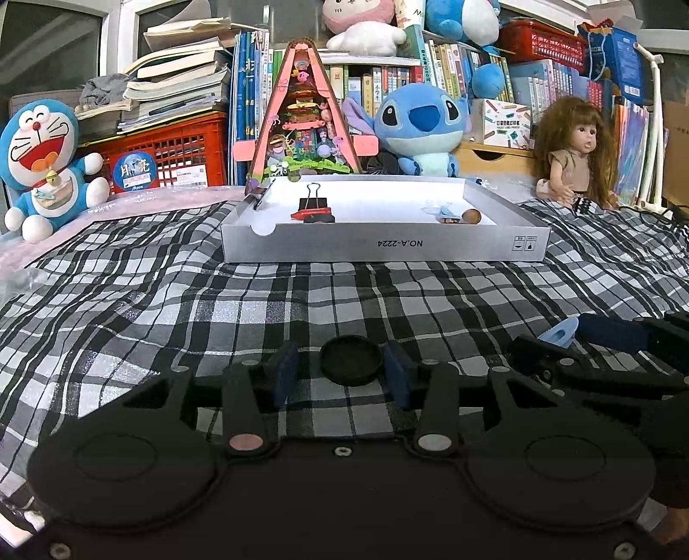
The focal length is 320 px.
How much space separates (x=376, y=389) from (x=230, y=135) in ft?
1.704

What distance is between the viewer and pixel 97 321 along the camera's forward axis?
16.2 cm

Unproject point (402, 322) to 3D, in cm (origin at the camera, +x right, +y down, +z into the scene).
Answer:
(3.7, 3.1, 19.3)

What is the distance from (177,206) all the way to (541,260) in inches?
18.68

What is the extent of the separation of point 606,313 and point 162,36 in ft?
2.456

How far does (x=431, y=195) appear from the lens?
45.2 cm

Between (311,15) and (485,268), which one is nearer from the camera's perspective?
(485,268)

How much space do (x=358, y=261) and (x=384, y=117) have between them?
301 mm

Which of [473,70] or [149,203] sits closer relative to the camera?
[149,203]

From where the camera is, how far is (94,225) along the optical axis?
37.6 centimetres

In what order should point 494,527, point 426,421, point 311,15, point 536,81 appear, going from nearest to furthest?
point 494,527 → point 426,421 → point 536,81 → point 311,15

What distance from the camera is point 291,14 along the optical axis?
0.647 metres

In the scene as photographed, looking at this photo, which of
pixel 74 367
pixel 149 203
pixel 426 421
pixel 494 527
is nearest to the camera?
pixel 494 527

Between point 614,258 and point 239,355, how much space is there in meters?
0.409

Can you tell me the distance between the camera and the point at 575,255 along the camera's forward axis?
10.62 inches

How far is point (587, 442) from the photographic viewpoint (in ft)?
0.153

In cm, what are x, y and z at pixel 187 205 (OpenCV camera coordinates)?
(-22.9, -9.7, 43.1)

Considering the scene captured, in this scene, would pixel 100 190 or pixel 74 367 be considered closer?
pixel 74 367

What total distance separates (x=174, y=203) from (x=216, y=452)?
47.5 centimetres

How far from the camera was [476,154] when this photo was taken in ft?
1.827

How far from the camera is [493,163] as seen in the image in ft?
1.840

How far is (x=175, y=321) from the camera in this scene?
0.185 metres

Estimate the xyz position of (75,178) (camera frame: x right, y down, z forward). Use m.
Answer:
(-0.473, -0.164, 0.404)
